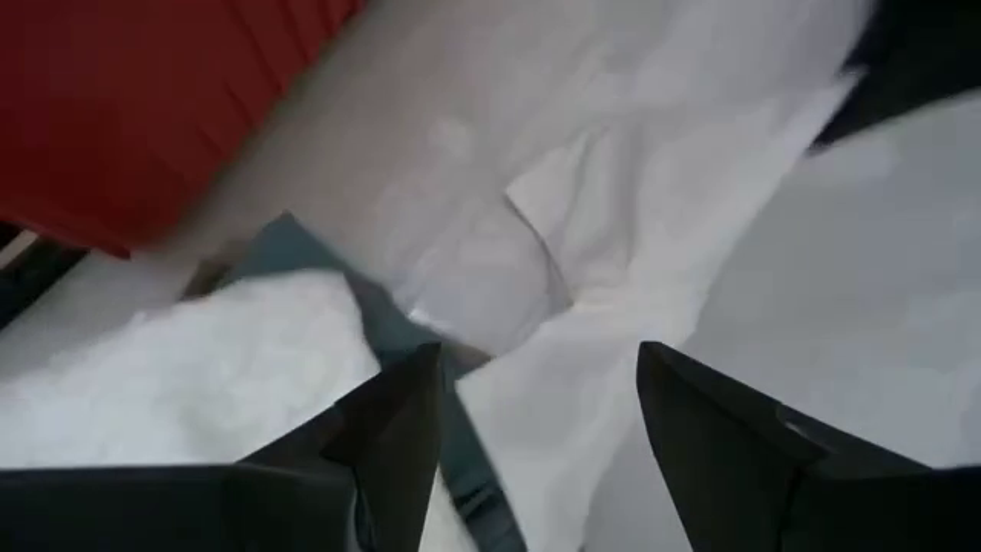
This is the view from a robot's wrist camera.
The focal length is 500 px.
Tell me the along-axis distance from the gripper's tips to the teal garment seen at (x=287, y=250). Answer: approx. 20.8 centimeters
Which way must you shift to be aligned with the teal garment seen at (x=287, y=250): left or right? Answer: left
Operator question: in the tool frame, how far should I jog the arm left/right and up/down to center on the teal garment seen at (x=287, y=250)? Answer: 14.4 centimeters left; 3.5 centimeters down
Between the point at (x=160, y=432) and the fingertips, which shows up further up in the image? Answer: the fingertips
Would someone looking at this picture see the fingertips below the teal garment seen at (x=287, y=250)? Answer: yes
